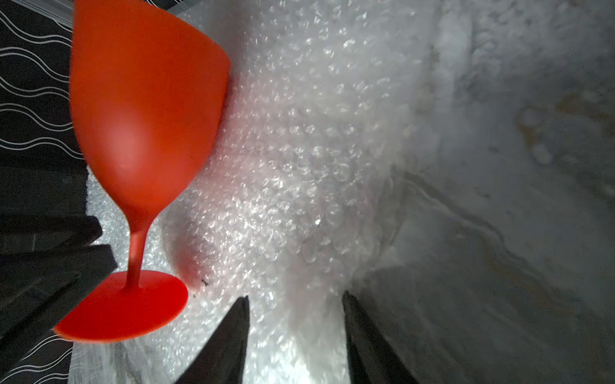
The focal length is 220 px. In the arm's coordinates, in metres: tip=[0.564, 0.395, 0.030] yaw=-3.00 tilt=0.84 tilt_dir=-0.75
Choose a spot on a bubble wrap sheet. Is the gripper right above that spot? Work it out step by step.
Bubble wrap sheet: pixel (282, 218)
Spot straight below the gripper: (316, 303)
Gap right in the picture ≈ -0.021 m
Gap up in the picture ≈ 0.039 m
Picture right, in the arm's axes = (cos(yaw), sin(yaw)) = (cos(-3.00), sin(-3.00)) = (-0.990, -0.141)
Picture up, in the arm's axes = (-sin(yaw), cos(yaw)) = (0.141, -0.990)
Move = gap right × picture right + gap up × picture up = -0.021 × (-0.990, -0.141) + 0.039 × (0.141, -0.990) = (0.026, -0.036) m
New position = tip + move = (0.564, 0.395) + (0.026, -0.036) = (0.590, 0.359) m
Distance to move = √(0.026² + (-0.036)²) = 0.044 m
Lined up (within 0.02 m)? 0.044 ≥ 0.02, so no
